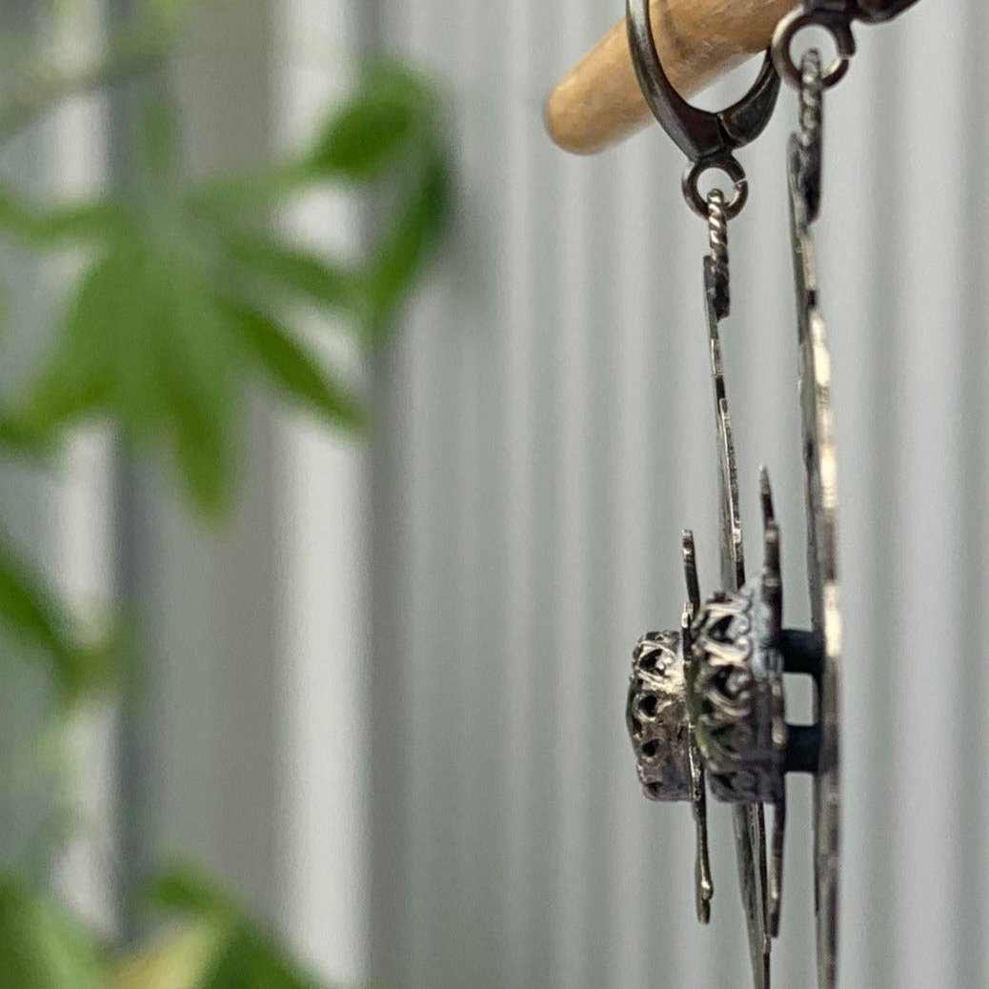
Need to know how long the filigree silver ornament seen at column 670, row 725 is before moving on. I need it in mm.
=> 27
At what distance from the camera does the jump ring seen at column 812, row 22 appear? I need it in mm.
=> 146
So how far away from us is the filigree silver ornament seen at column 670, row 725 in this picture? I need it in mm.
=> 169
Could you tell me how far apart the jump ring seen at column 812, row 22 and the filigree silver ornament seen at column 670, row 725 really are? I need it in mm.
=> 51
